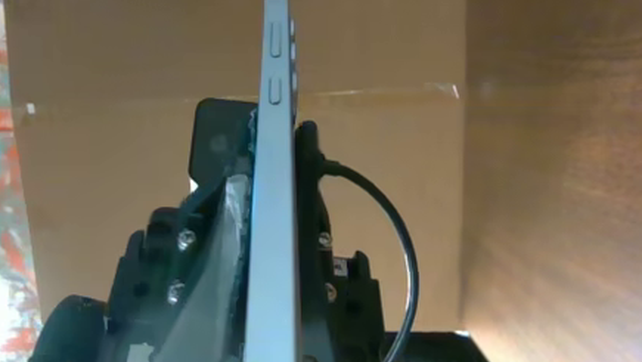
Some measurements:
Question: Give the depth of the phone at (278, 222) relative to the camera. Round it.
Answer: 9 cm

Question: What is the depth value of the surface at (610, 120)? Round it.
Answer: 41 cm

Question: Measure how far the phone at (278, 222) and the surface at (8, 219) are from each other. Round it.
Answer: 286 cm

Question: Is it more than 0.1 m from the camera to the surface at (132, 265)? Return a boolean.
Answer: true

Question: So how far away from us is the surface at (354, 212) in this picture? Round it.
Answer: 78 cm

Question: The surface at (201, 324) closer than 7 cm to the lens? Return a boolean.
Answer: false

